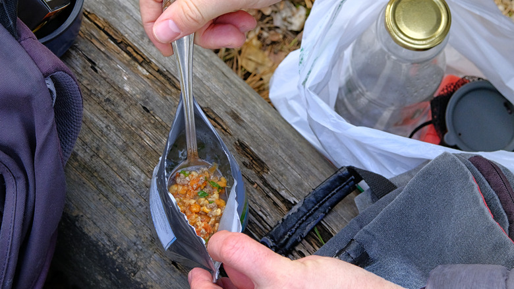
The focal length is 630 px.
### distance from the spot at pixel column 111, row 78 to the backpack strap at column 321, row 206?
0.250 metres

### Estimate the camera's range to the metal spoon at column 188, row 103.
0.559 metres

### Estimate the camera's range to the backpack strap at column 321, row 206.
0.630 metres

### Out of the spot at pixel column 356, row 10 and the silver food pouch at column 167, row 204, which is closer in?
the silver food pouch at column 167, row 204

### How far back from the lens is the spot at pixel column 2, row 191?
0.523 metres

